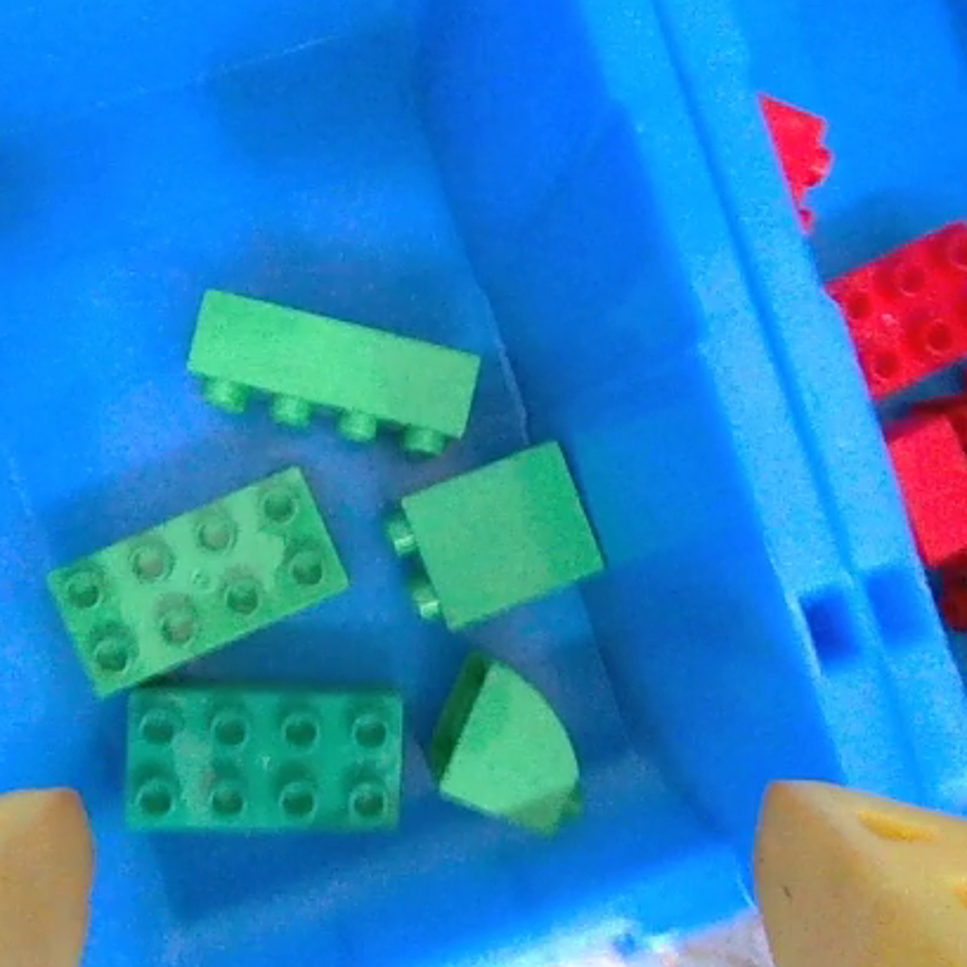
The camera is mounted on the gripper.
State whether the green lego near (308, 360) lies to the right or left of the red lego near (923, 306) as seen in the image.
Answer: Left
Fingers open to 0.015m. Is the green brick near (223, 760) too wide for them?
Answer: Yes
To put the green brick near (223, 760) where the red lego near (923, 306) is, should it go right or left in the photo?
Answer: Right
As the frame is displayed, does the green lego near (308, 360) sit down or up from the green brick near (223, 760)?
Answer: Up
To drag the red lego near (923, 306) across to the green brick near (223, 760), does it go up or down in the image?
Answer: Down
